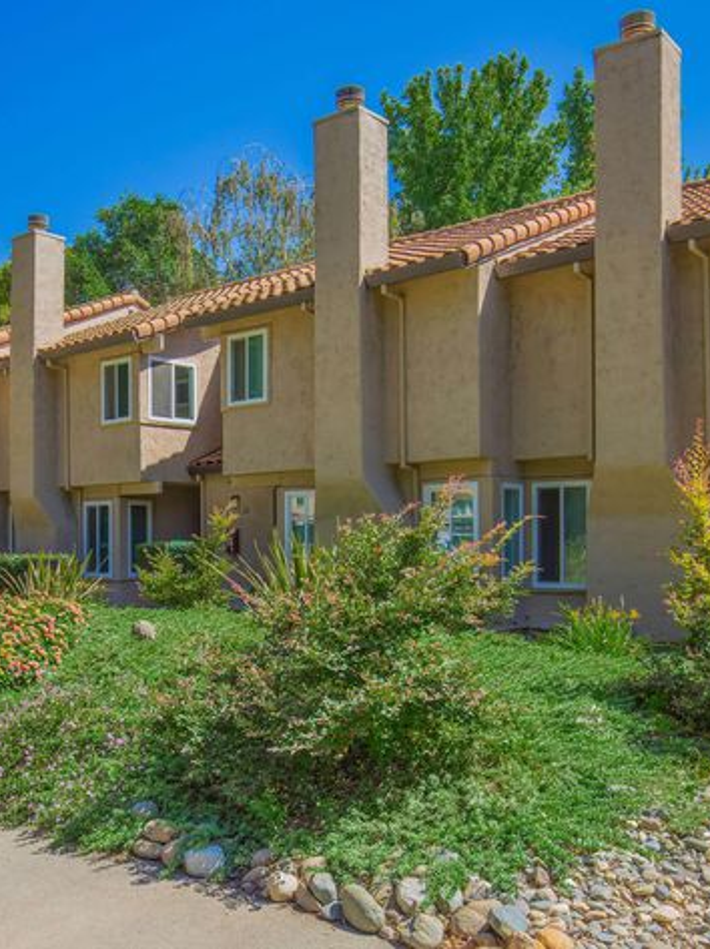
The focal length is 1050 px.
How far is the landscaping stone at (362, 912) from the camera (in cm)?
584.0
